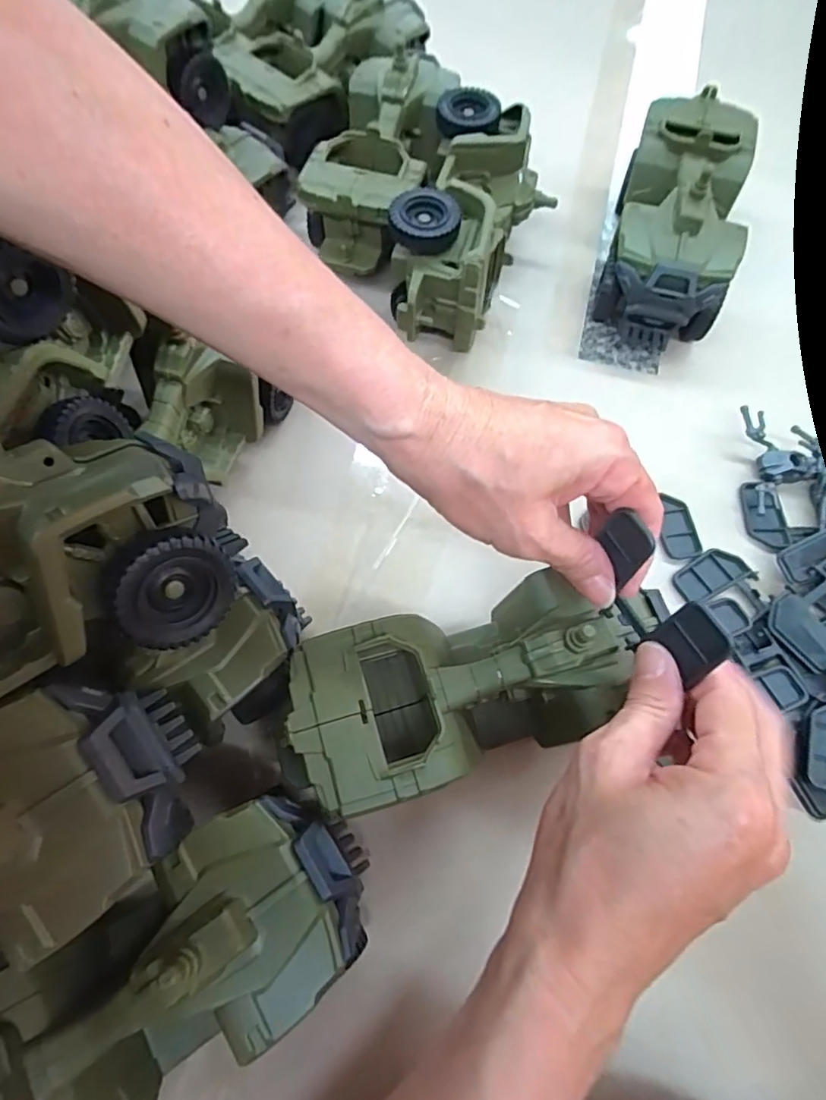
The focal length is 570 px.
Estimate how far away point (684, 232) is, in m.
0.371
